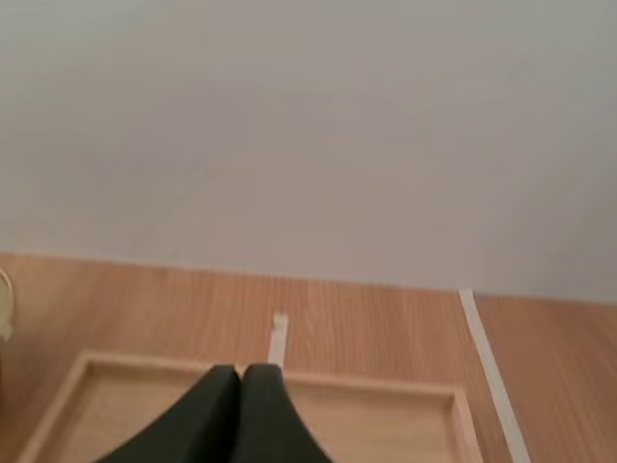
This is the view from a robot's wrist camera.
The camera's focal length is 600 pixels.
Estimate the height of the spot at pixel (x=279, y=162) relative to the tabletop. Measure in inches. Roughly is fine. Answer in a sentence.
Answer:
Relative to the tabletop, the height of the spot at pixel (x=279, y=162) is 4 in.
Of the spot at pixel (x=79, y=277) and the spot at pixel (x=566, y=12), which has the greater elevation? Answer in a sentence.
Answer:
Of the spot at pixel (x=79, y=277) and the spot at pixel (x=566, y=12), the spot at pixel (x=566, y=12) is higher.
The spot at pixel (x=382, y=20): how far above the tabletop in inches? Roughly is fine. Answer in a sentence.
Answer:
Relative to the tabletop, the height of the spot at pixel (x=382, y=20) is 9 in.
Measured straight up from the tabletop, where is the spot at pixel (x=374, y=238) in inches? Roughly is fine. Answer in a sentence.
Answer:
The spot at pixel (x=374, y=238) is 2 in above the tabletop.
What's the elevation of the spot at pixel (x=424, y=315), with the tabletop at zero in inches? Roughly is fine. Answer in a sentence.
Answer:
Relative to the tabletop, the height of the spot at pixel (x=424, y=315) is 0 in.
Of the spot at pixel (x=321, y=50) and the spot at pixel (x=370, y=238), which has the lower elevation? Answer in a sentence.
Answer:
Of the spot at pixel (x=321, y=50) and the spot at pixel (x=370, y=238), the spot at pixel (x=370, y=238) is lower.
